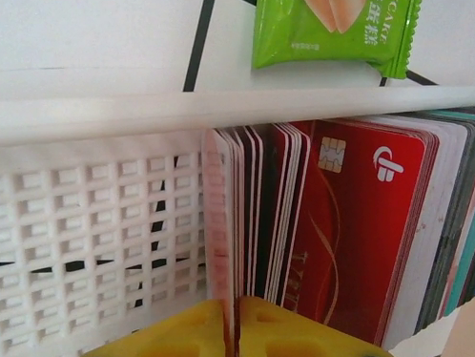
### Robot, how far forward along the gripper's pointing direction is the green packet from your fingertips?
The gripper's remaining advance to be level with the green packet is 75 millimetres.

### how far should the hand go to the side and up or down to be in front of the green packet
Lining up the fingers on the green packet means moving them 35 millimetres to the right and 70 millimetres up.

